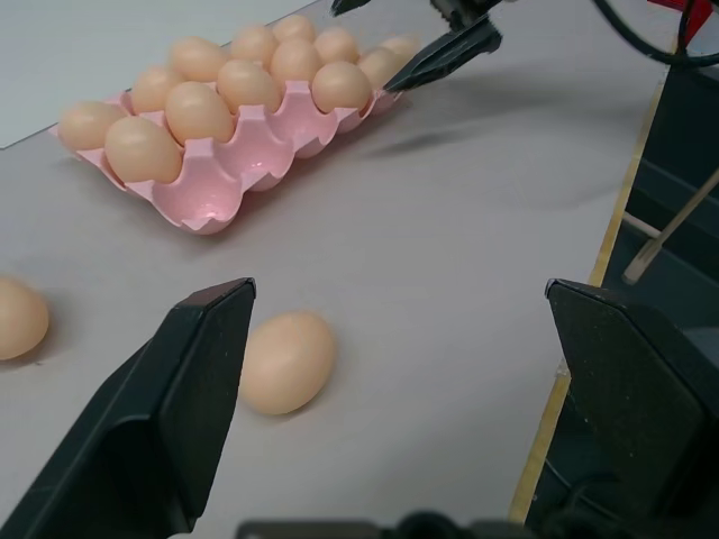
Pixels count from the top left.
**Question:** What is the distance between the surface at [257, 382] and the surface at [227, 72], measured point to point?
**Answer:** About 0.213m

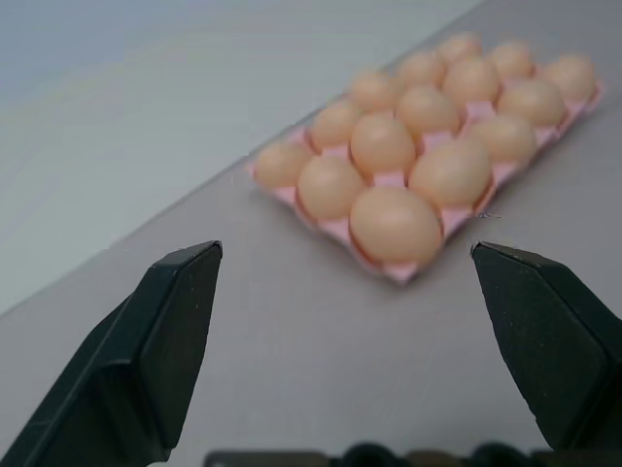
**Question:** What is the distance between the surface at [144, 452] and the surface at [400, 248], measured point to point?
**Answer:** About 0.151m

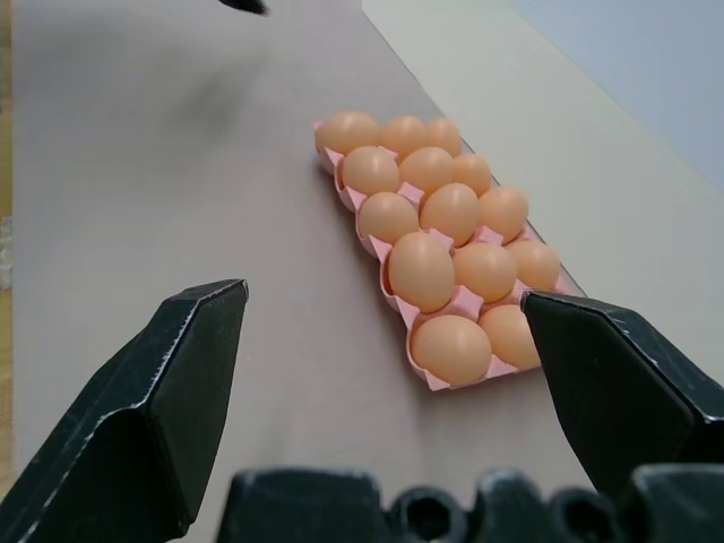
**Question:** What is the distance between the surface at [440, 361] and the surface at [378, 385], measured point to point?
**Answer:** About 0.038m

